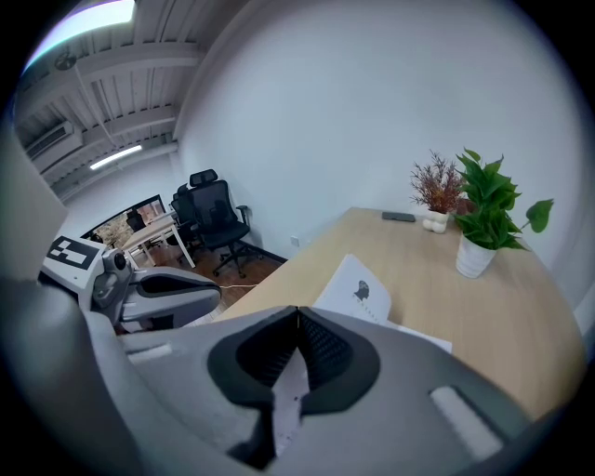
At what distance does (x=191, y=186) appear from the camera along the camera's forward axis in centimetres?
138.9

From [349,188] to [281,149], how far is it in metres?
0.59

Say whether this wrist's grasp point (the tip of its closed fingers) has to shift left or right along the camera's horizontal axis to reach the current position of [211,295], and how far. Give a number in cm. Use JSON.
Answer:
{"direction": "left", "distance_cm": 8.5}

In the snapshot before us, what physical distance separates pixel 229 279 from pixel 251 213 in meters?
0.84

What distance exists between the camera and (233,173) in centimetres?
144.3

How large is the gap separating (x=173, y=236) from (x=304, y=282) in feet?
8.36

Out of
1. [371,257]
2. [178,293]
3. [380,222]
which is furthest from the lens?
[380,222]

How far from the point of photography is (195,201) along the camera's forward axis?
1.50m

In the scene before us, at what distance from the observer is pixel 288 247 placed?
1.43 m

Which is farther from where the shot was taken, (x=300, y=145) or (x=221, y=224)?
(x=221, y=224)

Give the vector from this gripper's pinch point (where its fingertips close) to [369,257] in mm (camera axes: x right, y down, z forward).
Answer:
(214, 6, 273)

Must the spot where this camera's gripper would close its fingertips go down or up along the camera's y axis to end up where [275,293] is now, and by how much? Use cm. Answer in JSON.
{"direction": "down", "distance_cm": 8.1}

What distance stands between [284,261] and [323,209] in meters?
0.89

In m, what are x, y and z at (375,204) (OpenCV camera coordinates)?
(0.429, -0.182, 0.716)

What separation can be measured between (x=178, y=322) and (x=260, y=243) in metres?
1.69

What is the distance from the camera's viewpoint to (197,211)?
1537mm

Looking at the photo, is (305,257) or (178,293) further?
(305,257)

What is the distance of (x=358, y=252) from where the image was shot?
0.41 metres

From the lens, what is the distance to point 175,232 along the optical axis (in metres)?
1.51

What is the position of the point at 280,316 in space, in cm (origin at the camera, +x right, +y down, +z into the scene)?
(-1.3, 5.7, 9.2)

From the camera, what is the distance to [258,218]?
1.52m

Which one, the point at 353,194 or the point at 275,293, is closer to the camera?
the point at 275,293

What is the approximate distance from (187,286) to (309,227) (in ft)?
3.34

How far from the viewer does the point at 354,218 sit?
25.24 inches

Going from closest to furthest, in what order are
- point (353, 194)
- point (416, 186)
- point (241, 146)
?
point (416, 186)
point (353, 194)
point (241, 146)

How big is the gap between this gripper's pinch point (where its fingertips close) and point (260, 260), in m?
1.77

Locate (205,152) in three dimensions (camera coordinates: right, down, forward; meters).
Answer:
(-1.353, -1.240, 1.646)
